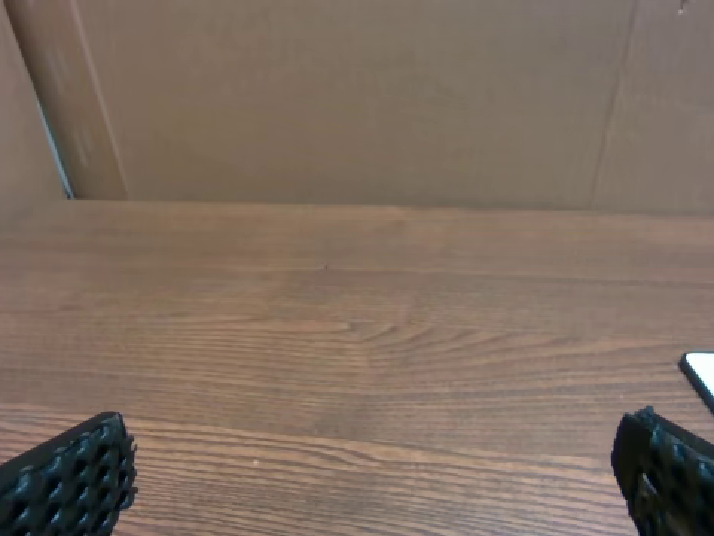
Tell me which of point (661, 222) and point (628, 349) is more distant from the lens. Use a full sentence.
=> Measured from the camera, the farther of point (661, 222) and point (628, 349) is point (661, 222).
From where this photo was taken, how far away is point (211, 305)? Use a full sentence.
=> In this image, the depth of point (211, 305) is roughly 443 mm.
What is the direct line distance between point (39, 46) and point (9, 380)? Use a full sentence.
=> The distance of point (39, 46) from point (9, 380) is about 500 mm.
